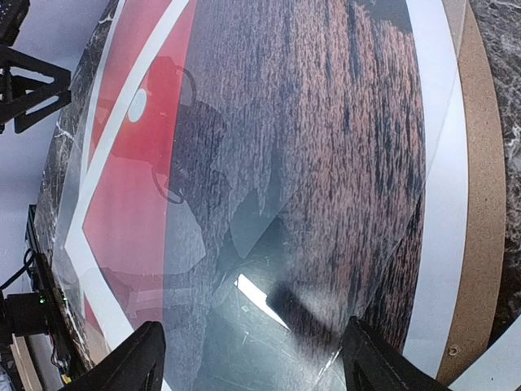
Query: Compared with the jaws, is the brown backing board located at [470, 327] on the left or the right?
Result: right
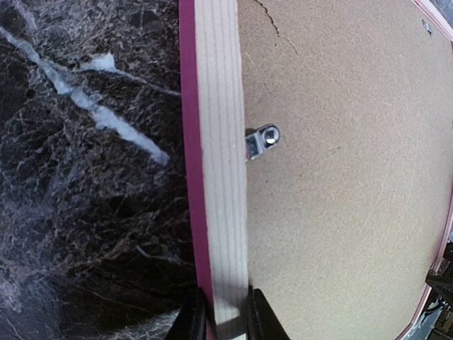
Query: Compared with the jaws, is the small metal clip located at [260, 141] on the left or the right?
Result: right
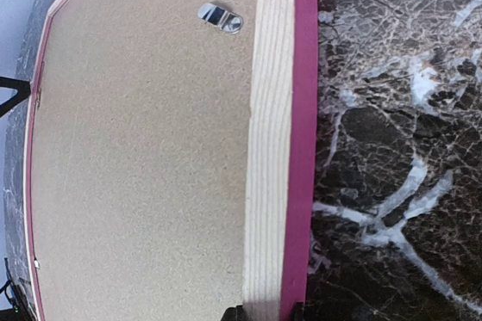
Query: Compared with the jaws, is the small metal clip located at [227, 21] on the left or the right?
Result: left
